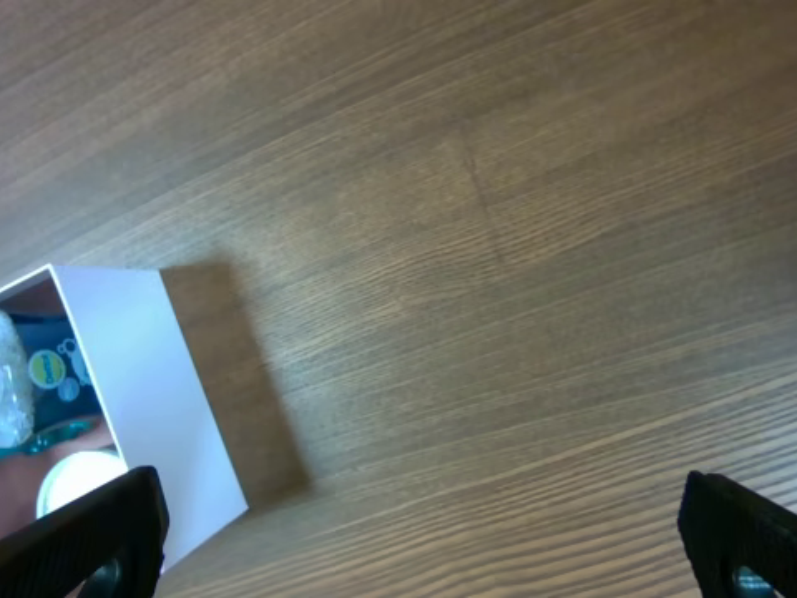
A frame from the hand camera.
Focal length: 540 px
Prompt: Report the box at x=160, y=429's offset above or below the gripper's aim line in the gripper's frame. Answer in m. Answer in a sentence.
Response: You'd move 0.144m down.

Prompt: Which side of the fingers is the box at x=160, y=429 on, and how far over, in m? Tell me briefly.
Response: Roughly 0.175m left.

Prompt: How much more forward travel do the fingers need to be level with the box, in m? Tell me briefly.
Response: Roughly 0.199m.

